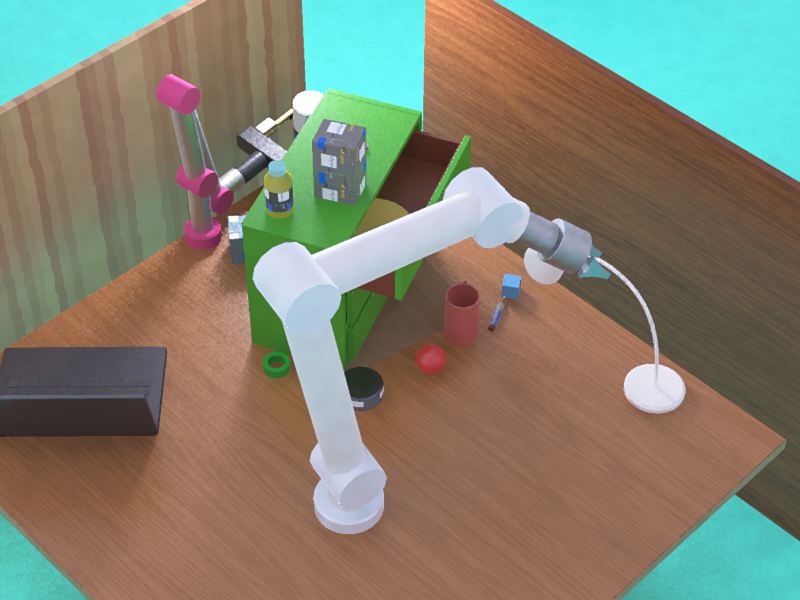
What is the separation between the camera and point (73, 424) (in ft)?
9.859

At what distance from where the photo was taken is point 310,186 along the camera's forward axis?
3.062 meters

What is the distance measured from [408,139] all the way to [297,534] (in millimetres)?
778

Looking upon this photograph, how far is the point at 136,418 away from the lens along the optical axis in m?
2.979

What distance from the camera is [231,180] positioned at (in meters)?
3.414

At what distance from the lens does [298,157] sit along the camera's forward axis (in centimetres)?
311.6

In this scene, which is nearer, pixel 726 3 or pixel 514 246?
pixel 514 246

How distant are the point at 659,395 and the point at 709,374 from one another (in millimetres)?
494

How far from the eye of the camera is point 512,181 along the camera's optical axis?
3.731 meters

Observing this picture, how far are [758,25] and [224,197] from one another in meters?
2.145

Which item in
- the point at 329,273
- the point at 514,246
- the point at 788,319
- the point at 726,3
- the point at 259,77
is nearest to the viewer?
the point at 329,273

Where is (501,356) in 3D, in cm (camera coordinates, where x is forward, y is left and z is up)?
(320.3, -19.4, -10.8)

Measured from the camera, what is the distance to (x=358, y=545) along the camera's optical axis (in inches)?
114.30

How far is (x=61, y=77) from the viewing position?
3122mm

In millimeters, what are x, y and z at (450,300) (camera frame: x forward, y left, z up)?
(3205, -96, -1)

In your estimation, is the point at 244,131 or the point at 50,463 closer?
the point at 50,463

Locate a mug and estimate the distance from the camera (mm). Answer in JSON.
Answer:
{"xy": [462, 314], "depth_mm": 3156}

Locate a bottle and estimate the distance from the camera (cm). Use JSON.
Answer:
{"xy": [278, 190], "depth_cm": 295.4}

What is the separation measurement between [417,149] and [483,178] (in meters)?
0.485
